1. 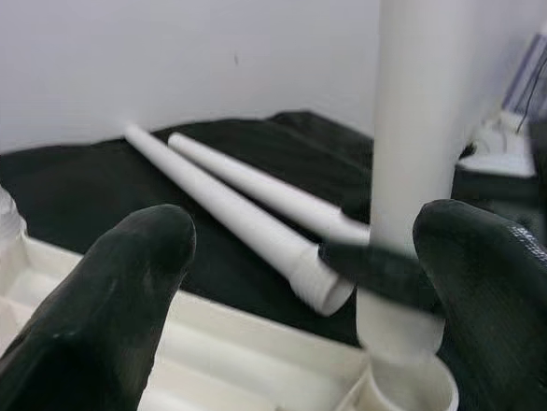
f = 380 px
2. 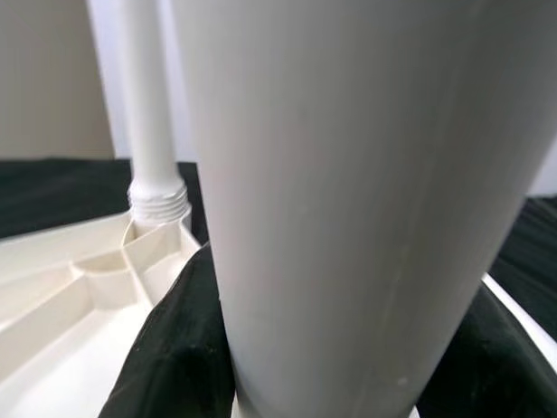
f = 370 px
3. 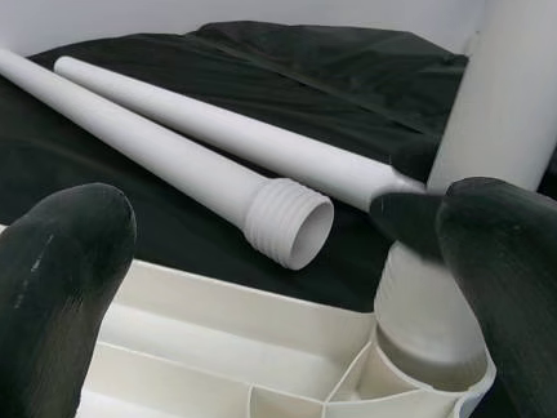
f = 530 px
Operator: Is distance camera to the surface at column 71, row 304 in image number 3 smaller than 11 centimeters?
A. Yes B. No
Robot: A
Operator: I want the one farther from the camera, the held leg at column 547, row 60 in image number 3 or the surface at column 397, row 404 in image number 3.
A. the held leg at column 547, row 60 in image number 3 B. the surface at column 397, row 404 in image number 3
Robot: B
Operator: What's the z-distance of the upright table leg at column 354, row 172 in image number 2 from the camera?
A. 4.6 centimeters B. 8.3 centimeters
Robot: A
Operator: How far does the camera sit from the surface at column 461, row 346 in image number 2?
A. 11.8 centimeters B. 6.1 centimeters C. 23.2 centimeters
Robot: B
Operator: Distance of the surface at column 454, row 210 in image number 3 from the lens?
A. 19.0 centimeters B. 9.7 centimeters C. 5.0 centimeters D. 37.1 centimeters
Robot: B
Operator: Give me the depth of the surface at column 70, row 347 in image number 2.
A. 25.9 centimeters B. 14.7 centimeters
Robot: A
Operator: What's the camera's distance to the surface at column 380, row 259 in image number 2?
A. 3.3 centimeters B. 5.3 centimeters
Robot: B
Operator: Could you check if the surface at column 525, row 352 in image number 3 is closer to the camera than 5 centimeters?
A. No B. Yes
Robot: A
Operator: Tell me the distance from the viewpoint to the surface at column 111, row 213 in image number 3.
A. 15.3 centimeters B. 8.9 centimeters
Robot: B
